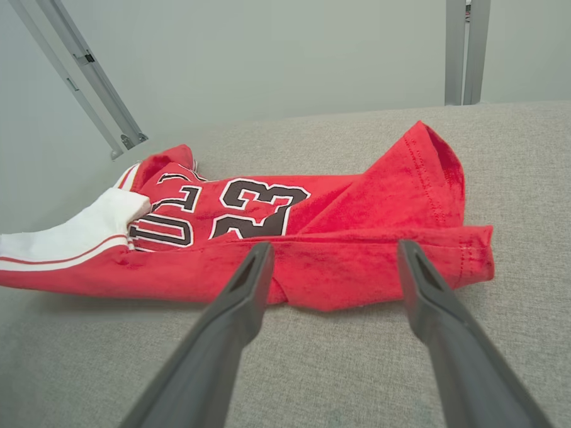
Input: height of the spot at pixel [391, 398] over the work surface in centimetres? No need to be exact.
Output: About 0cm.
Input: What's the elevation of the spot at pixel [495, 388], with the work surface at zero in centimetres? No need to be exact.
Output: About 12cm.
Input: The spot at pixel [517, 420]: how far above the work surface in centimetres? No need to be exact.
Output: About 12cm.
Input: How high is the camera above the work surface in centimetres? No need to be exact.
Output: About 19cm.
